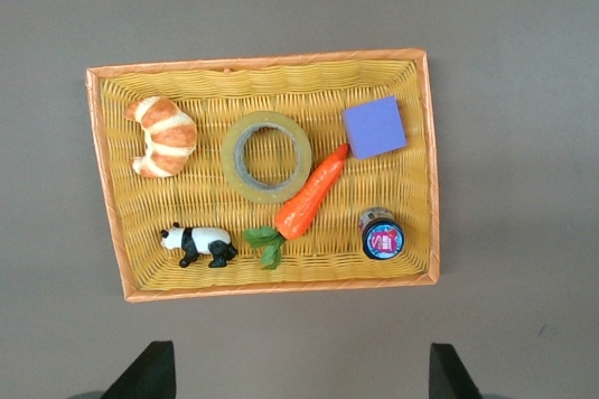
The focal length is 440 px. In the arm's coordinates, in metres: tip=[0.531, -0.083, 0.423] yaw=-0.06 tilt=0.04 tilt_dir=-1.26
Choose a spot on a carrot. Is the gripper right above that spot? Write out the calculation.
Carrot: pixel (295, 217)
Spot straight below the gripper: (316, 214)
Offset right in the picture ~ -0.027 m
Offset up in the picture ~ -0.002 m
Picture right, in the arm's axes = (cos(yaw), sin(yaw)) = (cos(-0.06), sin(-0.06)) = (0.998, -0.060)
Picture up, in the arm's axes = (-sin(yaw), cos(yaw)) = (0.060, 0.998)
Move = offset right * picture right + offset up * picture up = -0.027 * (0.998, -0.060) + (-0.002) * (0.060, 0.998) = (-0.027, 0.000) m
New position = tip + move = (0.531, -0.083) + (-0.027, 0.000) = (0.504, -0.083) m
Distance to move = sqrt((-0.027)**2 + 0.000**2) = 0.027 m
Lined up (within 0.02 m)? 0.027 >= 0.02, so no
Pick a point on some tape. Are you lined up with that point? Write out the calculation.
Tape: pixel (264, 194)
Spot straight below the gripper: (316, 214)
Offset right in the picture ~ -0.062 m
Offset up in the picture ~ 0.029 m
Picture right, in the arm's axes = (cos(yaw), sin(yaw)) = (cos(-0.06), sin(-0.06)) = (0.998, -0.060)
Picture up, in the arm's axes = (-sin(yaw), cos(yaw)) = (0.060, 0.998)
Move = offset right * picture right + offset up * picture up = -0.062 * (0.998, -0.060) + 0.029 * (0.060, 0.998) = (-0.060, 0.033) m
New position = tip + move = (0.531, -0.083) + (-0.060, 0.033) = (0.471, -0.050) m
Distance to move = sqrt((-0.060)**2 + 0.033**2) = 0.068 m
Lined up (within 0.02 m)? 0.068 >= 0.02, so no
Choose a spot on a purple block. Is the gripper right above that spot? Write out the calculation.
Purple block: pixel (374, 127)
Spot straight below the gripper: (316, 214)
Offset right in the picture ~ 0.071 m
Offset up in the picture ~ 0.107 m
Picture right, in the arm's axes = (cos(yaw), sin(yaw)) = (cos(-0.06), sin(-0.06)) = (0.998, -0.060)
Picture up, in the arm's axes = (-sin(yaw), cos(yaw)) = (0.060, 0.998)
Move = offset right * picture right + offset up * picture up = 0.071 * (0.998, -0.060) + 0.107 * (0.060, 0.998) = (0.077, 0.103) m
New position = tip + move = (0.531, -0.083) + (0.077, 0.103) = (0.608, 0.020) m
Distance to move = sqrt(0.077**2 + 0.103**2) = 0.129 m
Lined up (within 0.02 m)? 0.129 >= 0.02, so no
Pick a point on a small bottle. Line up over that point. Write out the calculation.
Small bottle: pixel (382, 234)
Spot straight below the gripper: (316, 214)
Offset right in the picture ~ 0.076 m
Offset up in the picture ~ -0.016 m
Picture right, in the arm's axes = (cos(yaw), sin(yaw)) = (cos(-0.06), sin(-0.06)) = (0.998, -0.060)
Picture up, in the arm's axes = (-sin(yaw), cos(yaw)) = (0.060, 0.998)
Move = offset right * picture right + offset up * picture up = 0.076 * (0.998, -0.060) + (-0.016) * (0.060, 0.998) = (0.075, -0.021) m
New position = tip + move = (0.531, -0.083) + (0.075, -0.021) = (0.606, -0.104) m
Distance to move = sqrt(0.075**2 + (-0.021)**2) = 0.078 m
Already lined up (within 0.02 m)? 0.078 >= 0.02, so no
